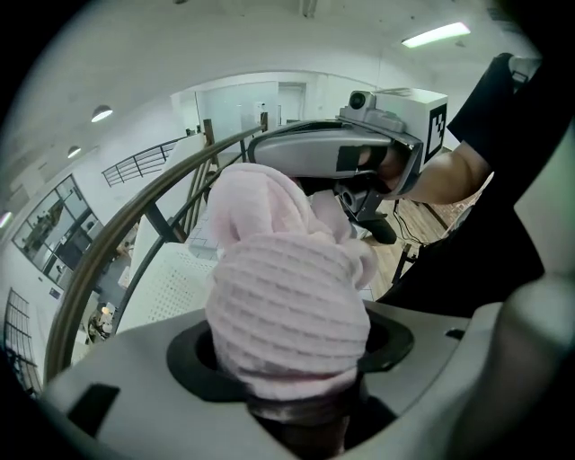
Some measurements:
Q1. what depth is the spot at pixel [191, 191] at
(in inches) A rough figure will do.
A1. about 96 inches

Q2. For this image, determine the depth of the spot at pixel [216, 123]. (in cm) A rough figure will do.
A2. about 351 centimetres

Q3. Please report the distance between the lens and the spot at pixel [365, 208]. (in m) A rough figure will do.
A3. about 0.13 metres

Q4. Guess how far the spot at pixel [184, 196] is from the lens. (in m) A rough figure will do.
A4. about 2.26 metres

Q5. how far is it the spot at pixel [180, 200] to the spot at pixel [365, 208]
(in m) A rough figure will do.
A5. about 3.05 metres

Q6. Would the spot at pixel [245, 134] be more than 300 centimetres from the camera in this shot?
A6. no

